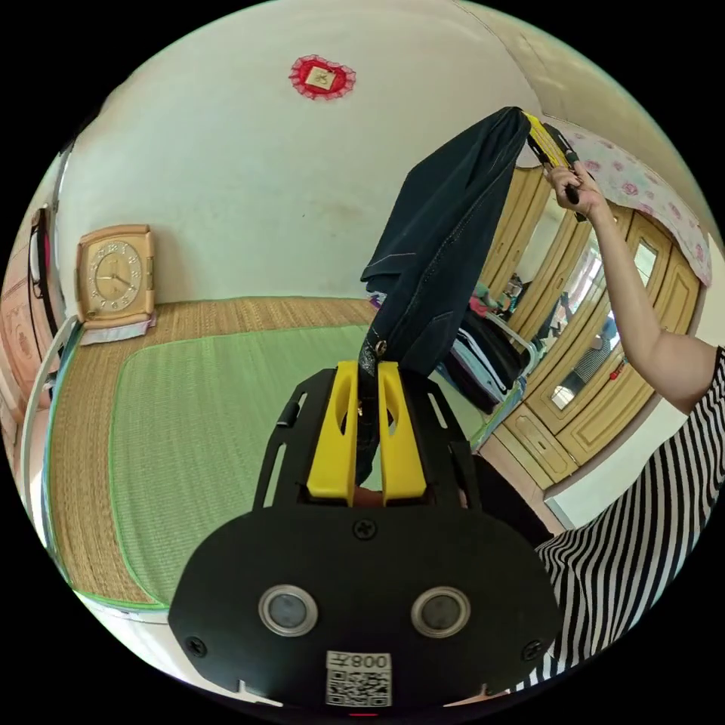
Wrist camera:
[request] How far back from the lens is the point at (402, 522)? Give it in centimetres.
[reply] 5 centimetres
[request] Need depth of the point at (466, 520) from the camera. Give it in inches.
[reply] 2 inches
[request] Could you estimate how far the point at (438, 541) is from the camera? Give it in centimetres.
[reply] 4 centimetres
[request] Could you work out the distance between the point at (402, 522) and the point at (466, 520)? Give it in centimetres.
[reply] 2 centimetres
